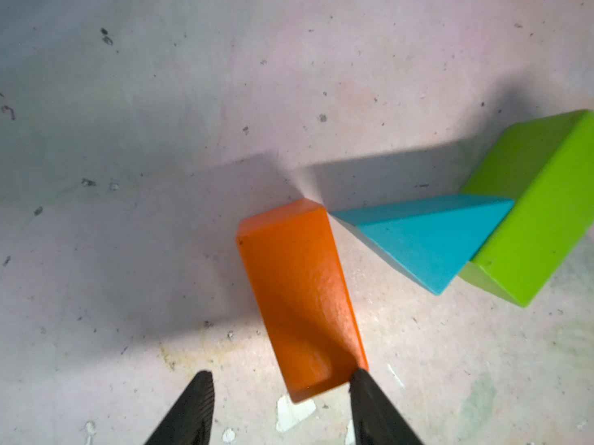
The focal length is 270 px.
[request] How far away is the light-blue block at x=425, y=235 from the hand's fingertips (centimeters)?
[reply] The light-blue block at x=425, y=235 is 6 cm away.
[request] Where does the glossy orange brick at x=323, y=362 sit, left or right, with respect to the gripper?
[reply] From what I can see, right.
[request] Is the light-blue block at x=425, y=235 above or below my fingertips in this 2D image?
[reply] The light-blue block at x=425, y=235 appears above the fingertips in the 2D image.
